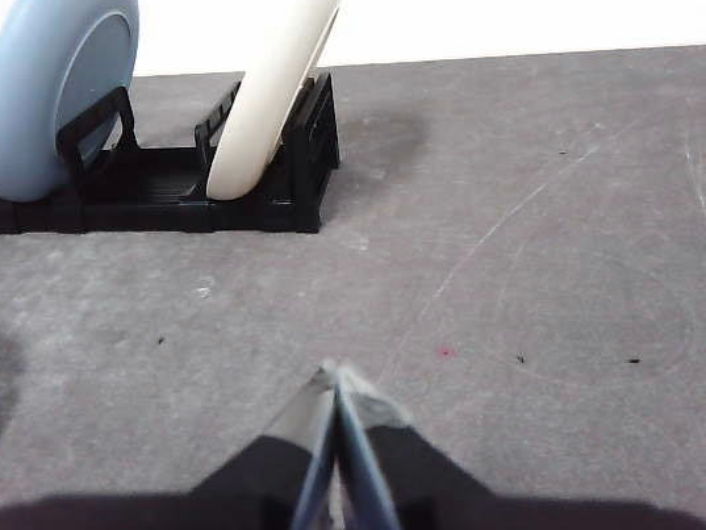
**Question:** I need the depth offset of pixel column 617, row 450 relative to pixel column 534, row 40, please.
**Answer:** Around -46.6 centimeters.

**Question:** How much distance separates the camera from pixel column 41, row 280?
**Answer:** Around 39.6 centimeters.

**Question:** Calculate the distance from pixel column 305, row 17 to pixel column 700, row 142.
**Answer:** Around 34.3 centimeters.

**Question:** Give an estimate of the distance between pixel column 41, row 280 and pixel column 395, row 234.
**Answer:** Around 24.2 centimeters.

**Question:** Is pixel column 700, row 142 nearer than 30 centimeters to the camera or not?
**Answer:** No.

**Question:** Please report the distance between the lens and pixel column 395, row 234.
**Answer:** Around 41.0 centimeters.

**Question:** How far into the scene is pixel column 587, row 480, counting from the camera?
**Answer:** Around 24.4 centimeters.

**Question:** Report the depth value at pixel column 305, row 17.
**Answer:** Around 33.2 centimeters.

